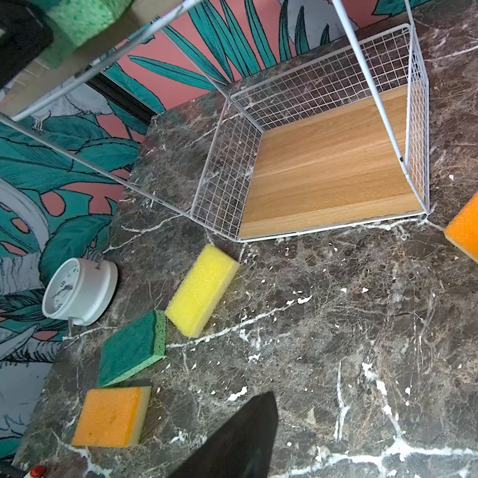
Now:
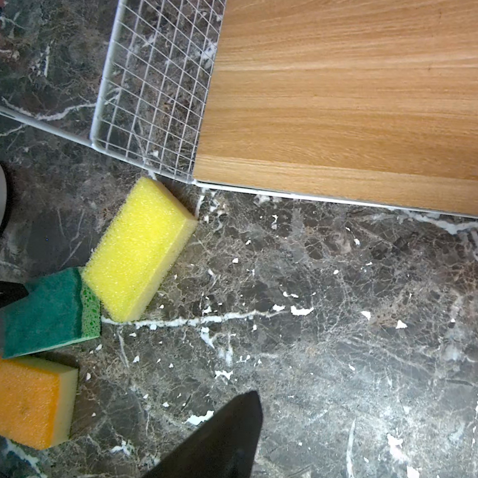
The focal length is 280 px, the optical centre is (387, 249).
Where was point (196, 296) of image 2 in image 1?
[237, 310]
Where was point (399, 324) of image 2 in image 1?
[363, 290]
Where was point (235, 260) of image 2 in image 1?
[263, 281]
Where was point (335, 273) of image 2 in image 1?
[324, 271]
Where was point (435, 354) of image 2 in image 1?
[386, 301]
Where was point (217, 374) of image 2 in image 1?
[249, 358]
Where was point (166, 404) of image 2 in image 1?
[213, 392]
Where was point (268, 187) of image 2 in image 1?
[283, 231]
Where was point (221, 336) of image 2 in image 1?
[253, 332]
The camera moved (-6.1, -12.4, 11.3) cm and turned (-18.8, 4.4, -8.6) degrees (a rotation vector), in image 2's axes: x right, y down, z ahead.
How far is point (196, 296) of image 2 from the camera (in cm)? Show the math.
In image 1: (237, 310)
Lens distortion: small
Without the rotation = (237, 310) rotated by (18.8, -4.4, 8.6) degrees = (208, 192)
Parallax in y = 192 - 296 = -104 px
Pixels from centre = 192 - 249 = -57 px
Depth = (focal length * move down - pixels from centre * move ahead) / parallax = (280 * (-12.4) - (-57) * 11.3) / (-104) = (-3472 - (-644.1)) / (-104) = -2827.9 / (-104) = 27.2 cm
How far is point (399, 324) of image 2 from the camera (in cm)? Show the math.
In image 1: (363, 290)
Lens distortion: small, but non-square pixels can throw off triangulation
Estimated depth: about 21.3 cm
